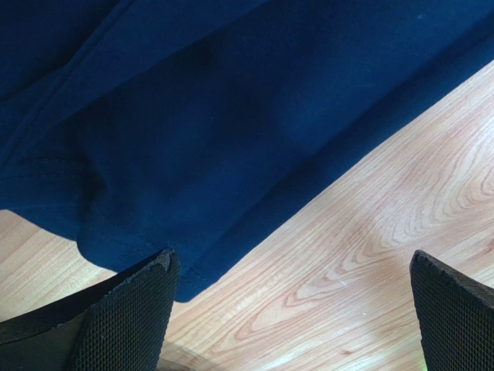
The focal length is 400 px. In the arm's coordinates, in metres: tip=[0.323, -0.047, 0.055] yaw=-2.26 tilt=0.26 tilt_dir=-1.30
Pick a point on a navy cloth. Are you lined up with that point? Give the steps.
Navy cloth: pixel (142, 111)
Where the gripper would land: (279, 193)
Offset right in the picture ≈ -0.050 m
Offset up in the picture ≈ 0.044 m
Picture right, in the arm's axes = (cos(yaw), sin(yaw)) = (cos(-2.26), sin(-2.26)) = (-0.636, -0.772)
Picture up, in the arm's axes = (-sin(yaw), cos(yaw)) = (0.772, -0.636)
Move = offset right × picture right + offset up × picture up = -0.050 × (-0.636, -0.772) + 0.044 × (0.772, -0.636) = (0.066, 0.011) m
New position = tip + move = (0.323, -0.047) + (0.066, 0.011) = (0.389, -0.036) m
Distance to move = √(0.066² + 0.011²) = 0.067 m
Lined up (within 0.02 m)? 0.067 ≥ 0.02, so no
